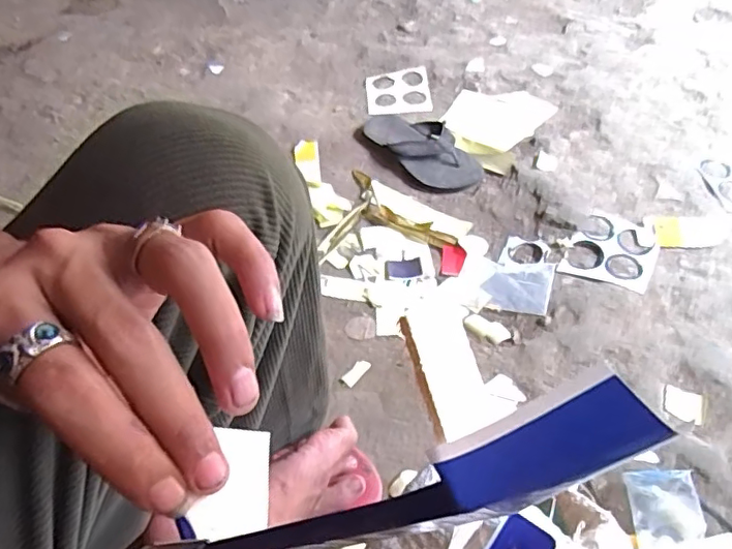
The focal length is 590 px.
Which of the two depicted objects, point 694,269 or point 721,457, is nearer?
point 721,457

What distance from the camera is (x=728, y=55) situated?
4.012 feet

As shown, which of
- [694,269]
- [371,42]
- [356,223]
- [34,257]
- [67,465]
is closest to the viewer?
[34,257]

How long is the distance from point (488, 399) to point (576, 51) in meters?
0.867

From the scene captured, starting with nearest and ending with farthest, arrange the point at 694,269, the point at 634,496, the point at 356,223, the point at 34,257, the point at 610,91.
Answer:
the point at 34,257 < the point at 634,496 < the point at 694,269 < the point at 356,223 < the point at 610,91

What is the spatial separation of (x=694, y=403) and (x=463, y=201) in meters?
0.503

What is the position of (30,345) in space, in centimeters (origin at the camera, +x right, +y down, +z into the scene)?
(-9.5, 2.1, 17.8)

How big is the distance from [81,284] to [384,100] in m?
1.117

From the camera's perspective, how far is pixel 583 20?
133.5 cm

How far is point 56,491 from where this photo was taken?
326 mm

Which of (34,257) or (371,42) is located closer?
(34,257)

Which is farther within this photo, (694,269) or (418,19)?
(418,19)

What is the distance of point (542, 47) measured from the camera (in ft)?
4.210

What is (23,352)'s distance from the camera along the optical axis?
17.7 centimetres

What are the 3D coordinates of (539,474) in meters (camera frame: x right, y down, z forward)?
(0.038, 0.043, 0.123)

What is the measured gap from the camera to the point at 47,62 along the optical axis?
1.324 meters

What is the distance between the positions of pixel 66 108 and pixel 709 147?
1244mm

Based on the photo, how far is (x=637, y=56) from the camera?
1.205 m

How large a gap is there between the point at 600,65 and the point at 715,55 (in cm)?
26.5

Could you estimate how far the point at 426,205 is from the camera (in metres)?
1.034

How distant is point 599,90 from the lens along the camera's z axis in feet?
3.768

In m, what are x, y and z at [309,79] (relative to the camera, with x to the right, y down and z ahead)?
(-0.118, -0.424, 1.301)

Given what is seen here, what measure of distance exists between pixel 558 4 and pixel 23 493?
4.915 ft
